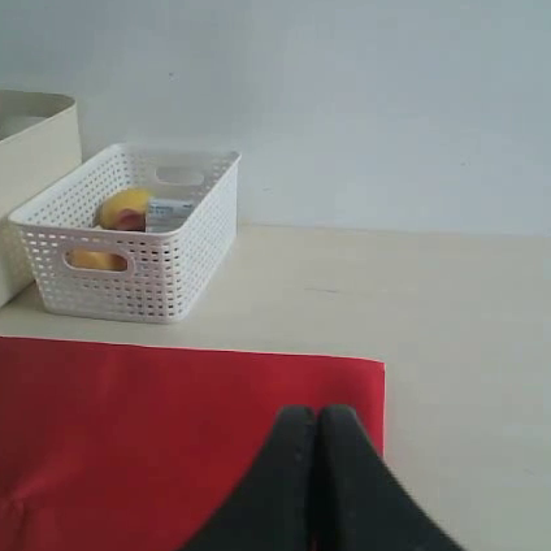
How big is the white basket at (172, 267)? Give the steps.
True size ≈ 21.3 cm
Opposite edges: (13, 222), (231, 241)
Size in pixels = √((231 - 13)² + (241 - 222)²) = 219 px
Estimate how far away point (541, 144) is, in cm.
64.8
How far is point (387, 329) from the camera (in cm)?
54.1
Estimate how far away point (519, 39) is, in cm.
59.9
